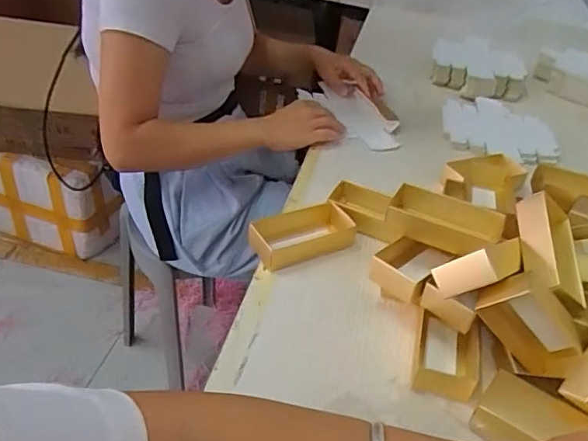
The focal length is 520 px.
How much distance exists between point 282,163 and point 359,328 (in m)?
0.530

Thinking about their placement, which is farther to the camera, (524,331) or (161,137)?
(161,137)

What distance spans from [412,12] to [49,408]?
58.74 inches

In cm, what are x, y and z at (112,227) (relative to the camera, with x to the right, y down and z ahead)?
(-55.2, 2.9, 162.8)

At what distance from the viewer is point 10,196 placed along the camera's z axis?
1.587 metres

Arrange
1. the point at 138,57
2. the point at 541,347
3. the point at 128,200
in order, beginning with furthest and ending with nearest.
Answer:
the point at 128,200 → the point at 138,57 → the point at 541,347

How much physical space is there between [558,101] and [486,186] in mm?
475

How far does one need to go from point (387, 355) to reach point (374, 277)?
0.266 feet

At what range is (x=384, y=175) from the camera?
2.809 ft

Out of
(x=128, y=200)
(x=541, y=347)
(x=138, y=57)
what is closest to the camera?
(x=541, y=347)

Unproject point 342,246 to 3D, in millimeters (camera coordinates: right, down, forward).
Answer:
(60, 33, 626)

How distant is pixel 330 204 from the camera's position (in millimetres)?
648

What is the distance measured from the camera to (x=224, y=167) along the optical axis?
96.1cm

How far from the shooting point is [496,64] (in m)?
1.201

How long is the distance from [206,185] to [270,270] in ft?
1.253

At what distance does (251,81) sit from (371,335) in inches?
26.10

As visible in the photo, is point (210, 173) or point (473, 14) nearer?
point (210, 173)

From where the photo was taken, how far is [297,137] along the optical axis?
0.811m

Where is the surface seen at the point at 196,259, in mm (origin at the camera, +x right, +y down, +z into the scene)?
(-176, 75, 961)

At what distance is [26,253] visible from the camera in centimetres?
167.7

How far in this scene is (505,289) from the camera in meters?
0.451

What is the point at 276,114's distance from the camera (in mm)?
808

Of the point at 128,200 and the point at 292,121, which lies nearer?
the point at 292,121
